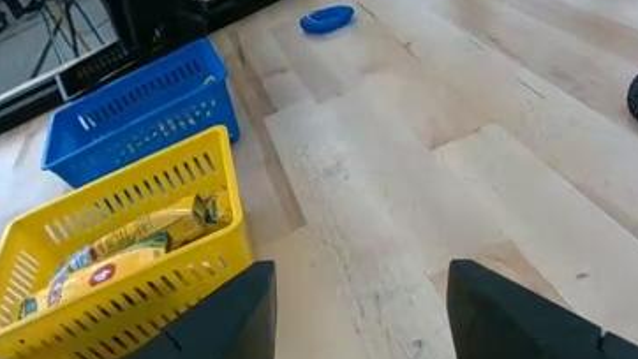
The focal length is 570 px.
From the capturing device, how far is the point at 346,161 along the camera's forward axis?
1.252 feet

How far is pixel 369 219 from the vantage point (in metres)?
0.326

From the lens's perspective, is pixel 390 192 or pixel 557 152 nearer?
pixel 557 152

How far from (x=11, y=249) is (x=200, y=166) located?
0.404 ft

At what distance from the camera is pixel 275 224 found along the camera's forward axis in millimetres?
355

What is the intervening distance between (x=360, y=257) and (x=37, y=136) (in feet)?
1.627

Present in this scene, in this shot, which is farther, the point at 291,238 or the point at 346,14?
the point at 346,14

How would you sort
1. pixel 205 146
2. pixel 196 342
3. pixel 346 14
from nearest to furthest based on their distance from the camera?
pixel 196 342 → pixel 205 146 → pixel 346 14

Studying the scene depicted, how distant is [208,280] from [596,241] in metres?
0.184

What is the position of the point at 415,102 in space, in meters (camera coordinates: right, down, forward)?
(0.068, -0.054, 0.406)

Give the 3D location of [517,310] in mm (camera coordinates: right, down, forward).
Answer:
(29, 19, 82)

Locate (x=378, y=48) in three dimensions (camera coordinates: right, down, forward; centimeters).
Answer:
(5.1, -11.4, 49.8)

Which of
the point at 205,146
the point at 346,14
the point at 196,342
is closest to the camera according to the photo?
the point at 196,342

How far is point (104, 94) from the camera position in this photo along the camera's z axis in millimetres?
500

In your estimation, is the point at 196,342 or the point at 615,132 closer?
the point at 196,342

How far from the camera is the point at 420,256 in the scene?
29.0 cm

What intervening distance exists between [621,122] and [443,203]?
0.351 ft

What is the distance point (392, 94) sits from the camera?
0.426 metres

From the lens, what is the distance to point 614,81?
34.3 cm

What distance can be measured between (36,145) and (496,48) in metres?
0.491

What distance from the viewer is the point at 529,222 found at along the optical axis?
28.0cm

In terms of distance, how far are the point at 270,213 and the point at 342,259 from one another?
0.249ft

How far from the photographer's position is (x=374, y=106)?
1.385ft
